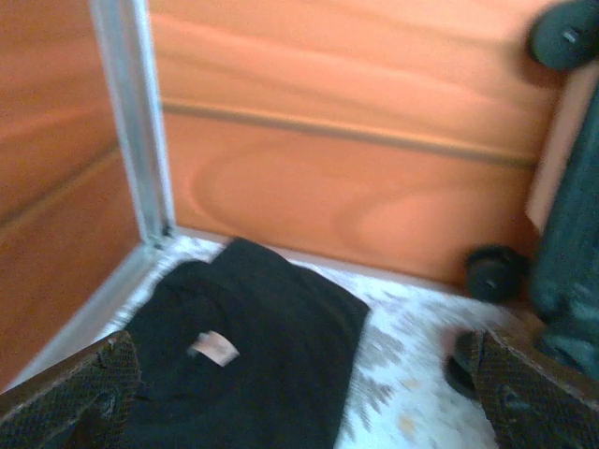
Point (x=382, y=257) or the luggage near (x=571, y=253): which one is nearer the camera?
luggage near (x=571, y=253)

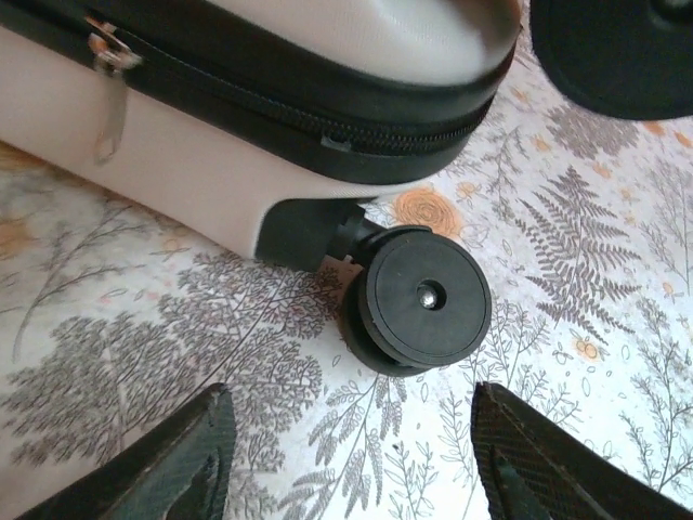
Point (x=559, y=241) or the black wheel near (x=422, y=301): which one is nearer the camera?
black wheel near (x=422, y=301)

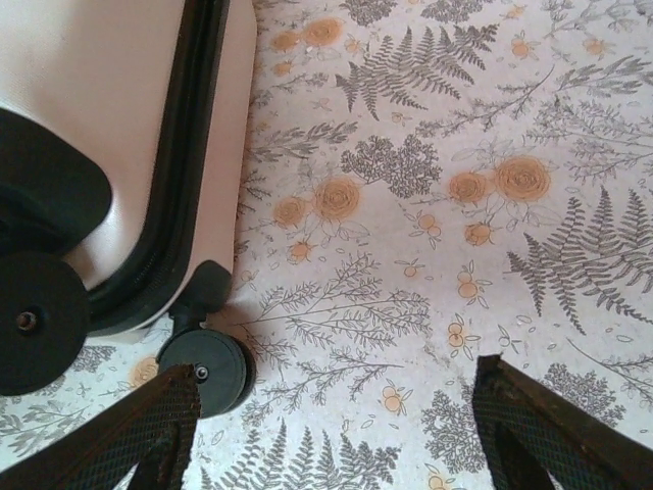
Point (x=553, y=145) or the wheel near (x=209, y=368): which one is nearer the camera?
wheel near (x=209, y=368)

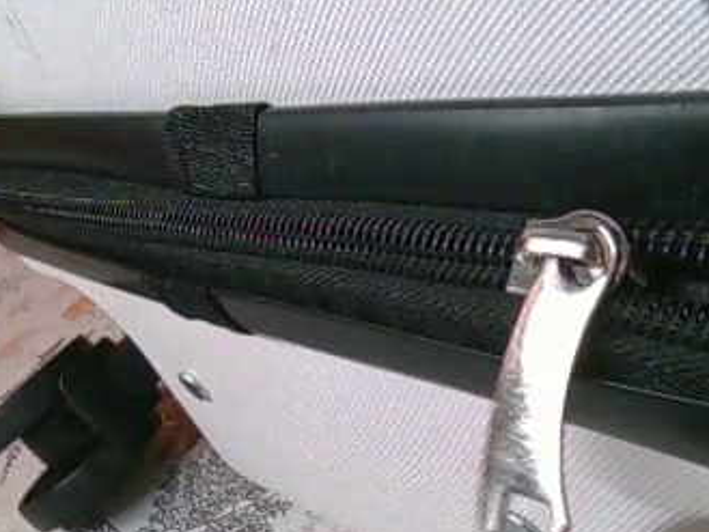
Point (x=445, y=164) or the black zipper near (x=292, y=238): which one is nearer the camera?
point (x=445, y=164)

